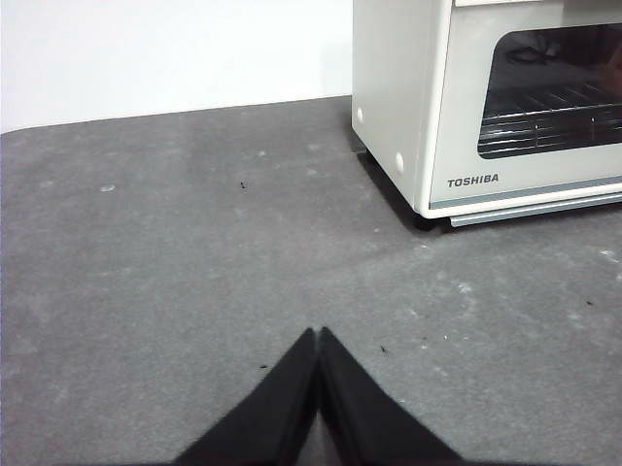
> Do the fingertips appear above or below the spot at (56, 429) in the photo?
above
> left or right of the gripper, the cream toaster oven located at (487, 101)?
right
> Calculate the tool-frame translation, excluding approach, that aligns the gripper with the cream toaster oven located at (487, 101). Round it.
right by 12 centimeters, up by 5 centimeters
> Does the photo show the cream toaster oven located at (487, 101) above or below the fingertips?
above
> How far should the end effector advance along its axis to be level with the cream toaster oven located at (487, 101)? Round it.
22 centimeters
